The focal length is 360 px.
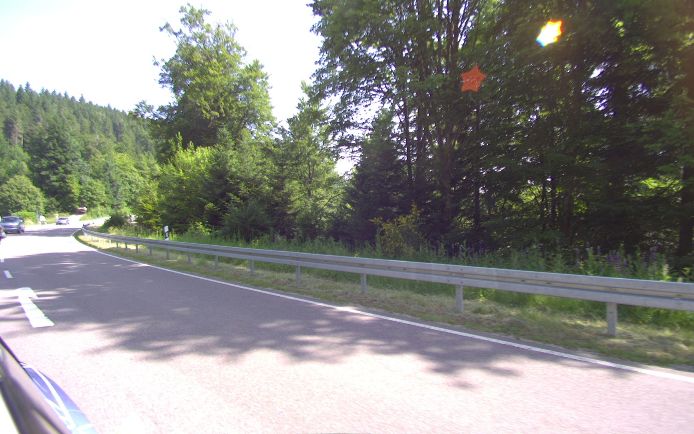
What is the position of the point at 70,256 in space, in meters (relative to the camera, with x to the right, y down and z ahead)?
(-12.62, 1.85, 16.77)

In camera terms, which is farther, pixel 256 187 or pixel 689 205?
pixel 256 187

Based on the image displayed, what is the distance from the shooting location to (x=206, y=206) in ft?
82.7

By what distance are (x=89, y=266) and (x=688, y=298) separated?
632 inches

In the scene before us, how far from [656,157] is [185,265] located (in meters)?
15.4

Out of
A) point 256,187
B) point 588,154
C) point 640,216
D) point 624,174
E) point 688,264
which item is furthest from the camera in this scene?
point 256,187

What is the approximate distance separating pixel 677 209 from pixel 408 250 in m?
7.26

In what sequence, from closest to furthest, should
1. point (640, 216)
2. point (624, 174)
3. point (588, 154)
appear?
1. point (640, 216)
2. point (624, 174)
3. point (588, 154)

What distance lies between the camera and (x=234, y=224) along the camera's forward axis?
19.2 m

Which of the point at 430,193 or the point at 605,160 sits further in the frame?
the point at 430,193

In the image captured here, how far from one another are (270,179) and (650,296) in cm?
2257

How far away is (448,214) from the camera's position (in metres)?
15.8

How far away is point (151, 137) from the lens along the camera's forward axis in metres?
37.1

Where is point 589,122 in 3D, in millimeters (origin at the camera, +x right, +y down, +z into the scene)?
(8920, -3254, 12978)

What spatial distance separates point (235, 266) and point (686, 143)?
13.5 m

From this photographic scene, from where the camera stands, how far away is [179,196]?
28.9 metres

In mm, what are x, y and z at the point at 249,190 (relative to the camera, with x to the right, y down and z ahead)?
(-6516, -1756, 25653)

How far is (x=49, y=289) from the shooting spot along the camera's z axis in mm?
8423

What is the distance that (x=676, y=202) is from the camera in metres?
10.2

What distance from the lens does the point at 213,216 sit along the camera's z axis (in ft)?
79.8

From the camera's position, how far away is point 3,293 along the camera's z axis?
313 inches

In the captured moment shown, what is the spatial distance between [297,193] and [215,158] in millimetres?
6849

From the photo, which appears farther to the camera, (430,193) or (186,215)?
(186,215)
